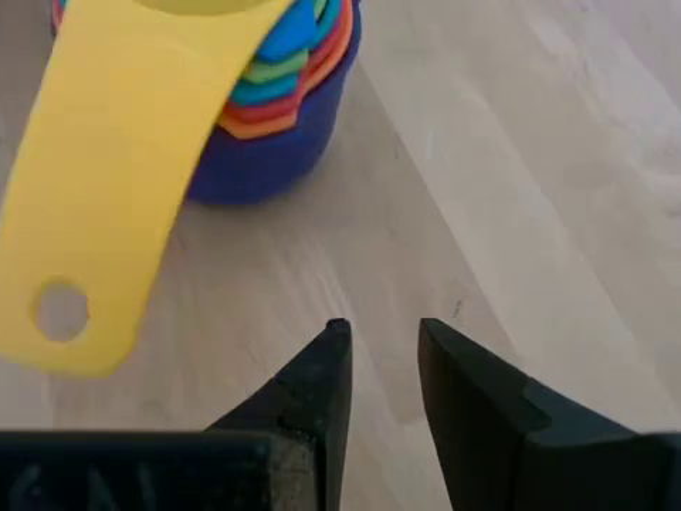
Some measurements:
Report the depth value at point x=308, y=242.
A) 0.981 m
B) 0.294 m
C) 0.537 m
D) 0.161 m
D
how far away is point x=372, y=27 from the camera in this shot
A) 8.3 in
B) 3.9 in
A
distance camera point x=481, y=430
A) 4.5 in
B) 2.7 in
B
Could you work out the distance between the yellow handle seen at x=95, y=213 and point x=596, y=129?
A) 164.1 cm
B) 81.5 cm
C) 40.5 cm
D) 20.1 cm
D
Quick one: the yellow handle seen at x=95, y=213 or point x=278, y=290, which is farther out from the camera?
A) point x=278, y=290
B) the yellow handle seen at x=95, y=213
A
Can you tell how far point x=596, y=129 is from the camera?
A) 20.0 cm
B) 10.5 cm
A
